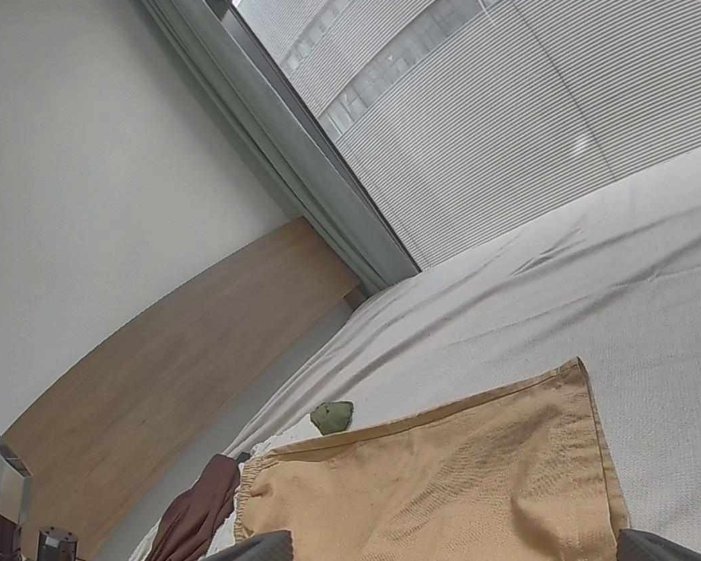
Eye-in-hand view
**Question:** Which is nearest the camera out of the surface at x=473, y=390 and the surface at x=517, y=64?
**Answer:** surface at x=473, y=390

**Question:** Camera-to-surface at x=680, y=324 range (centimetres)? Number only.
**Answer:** 21.4

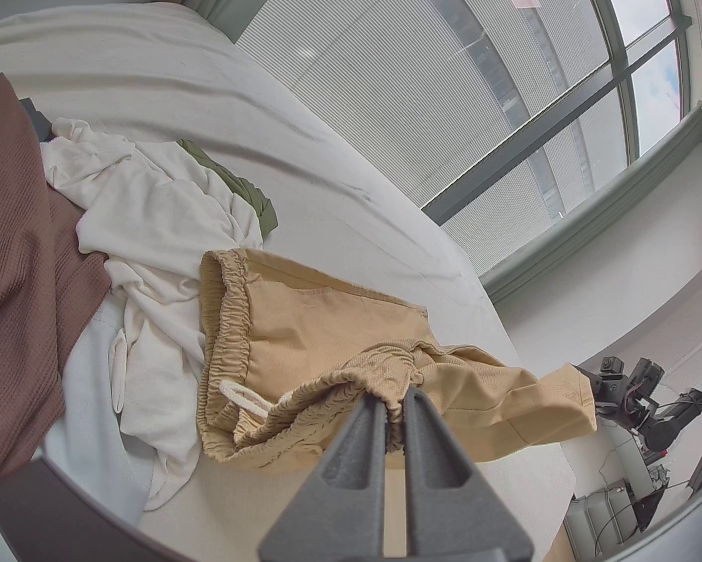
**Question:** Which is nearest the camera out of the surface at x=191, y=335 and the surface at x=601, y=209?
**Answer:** surface at x=191, y=335

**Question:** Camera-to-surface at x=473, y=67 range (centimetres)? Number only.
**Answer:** 87.3

